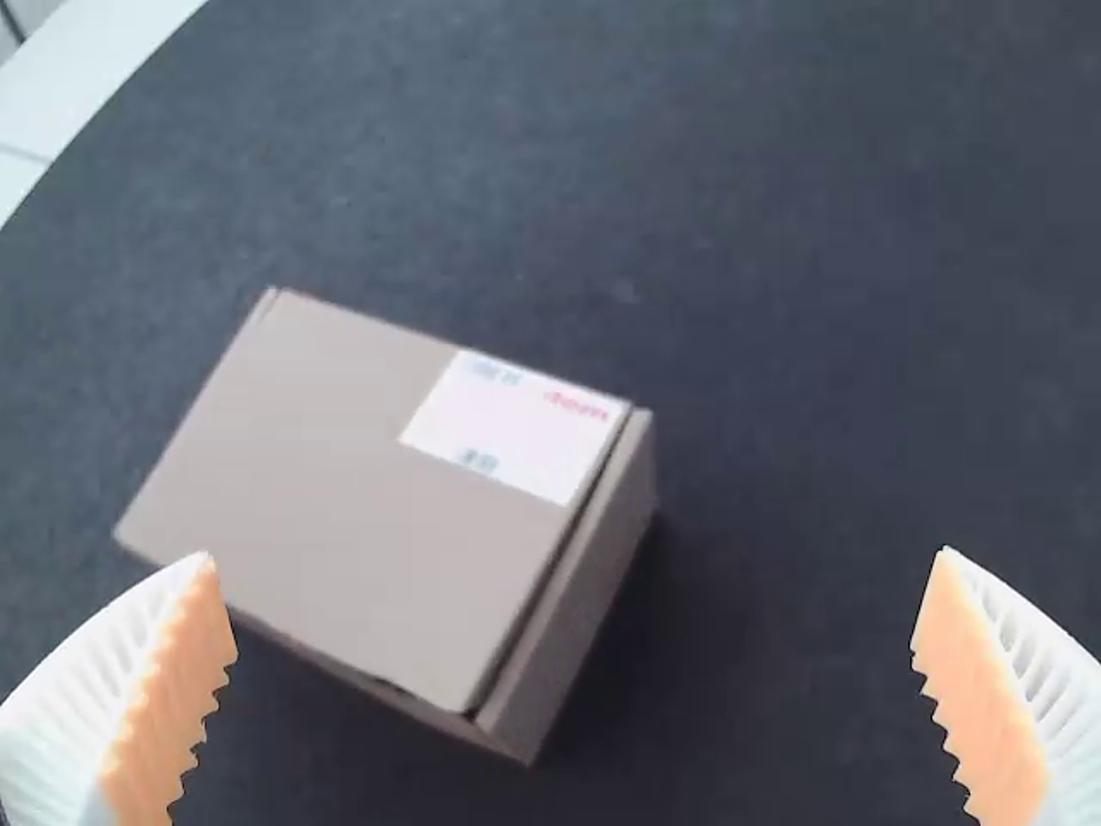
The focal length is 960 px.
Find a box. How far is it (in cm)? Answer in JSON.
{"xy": [422, 508], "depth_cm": 32.0}
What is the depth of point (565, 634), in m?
0.337
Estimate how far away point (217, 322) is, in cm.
50.0
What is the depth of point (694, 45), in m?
0.562
